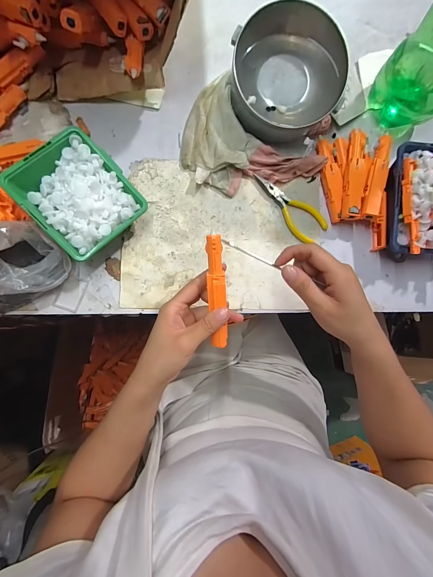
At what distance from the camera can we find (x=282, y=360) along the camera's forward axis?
18.47 inches

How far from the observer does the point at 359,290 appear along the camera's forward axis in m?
0.264

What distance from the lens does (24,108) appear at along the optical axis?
1.198 ft

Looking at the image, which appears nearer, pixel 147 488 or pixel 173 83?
pixel 147 488

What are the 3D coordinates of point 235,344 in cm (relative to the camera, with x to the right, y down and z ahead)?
(3.4, 9.9, 48.0)

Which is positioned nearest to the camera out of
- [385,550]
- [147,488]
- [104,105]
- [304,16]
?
[385,550]

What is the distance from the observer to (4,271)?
0.299 meters

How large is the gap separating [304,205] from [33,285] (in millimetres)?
360

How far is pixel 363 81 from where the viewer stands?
1.355 feet

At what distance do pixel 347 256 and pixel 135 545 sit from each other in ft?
1.282

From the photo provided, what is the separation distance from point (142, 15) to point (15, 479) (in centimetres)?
114.1

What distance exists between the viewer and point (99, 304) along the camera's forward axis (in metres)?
0.351

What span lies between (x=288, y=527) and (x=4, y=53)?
597 millimetres

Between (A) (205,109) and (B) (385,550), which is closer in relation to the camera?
(B) (385,550)

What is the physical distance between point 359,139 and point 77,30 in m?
0.373

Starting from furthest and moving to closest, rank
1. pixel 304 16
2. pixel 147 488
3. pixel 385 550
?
pixel 304 16
pixel 147 488
pixel 385 550

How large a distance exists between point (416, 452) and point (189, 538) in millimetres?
262

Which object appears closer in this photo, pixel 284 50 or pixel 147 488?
pixel 147 488

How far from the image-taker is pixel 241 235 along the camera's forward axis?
38.1cm

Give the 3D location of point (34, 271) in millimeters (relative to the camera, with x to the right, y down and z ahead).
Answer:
(-207, -20, 308)

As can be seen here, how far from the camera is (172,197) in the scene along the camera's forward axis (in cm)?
37.6

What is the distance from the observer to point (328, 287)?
0.263 meters

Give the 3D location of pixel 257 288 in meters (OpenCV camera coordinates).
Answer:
(0.056, 0.000, 0.375)
